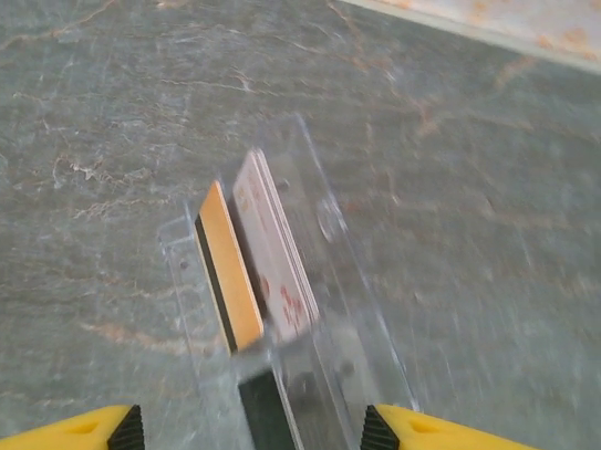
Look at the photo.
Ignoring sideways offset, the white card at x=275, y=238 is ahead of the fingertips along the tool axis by 11 cm.
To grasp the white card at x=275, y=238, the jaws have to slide right.
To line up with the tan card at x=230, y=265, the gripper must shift left.
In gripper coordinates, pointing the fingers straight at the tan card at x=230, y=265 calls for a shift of 1 cm to the left and 3 cm down.
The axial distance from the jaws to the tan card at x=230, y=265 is 13 cm.
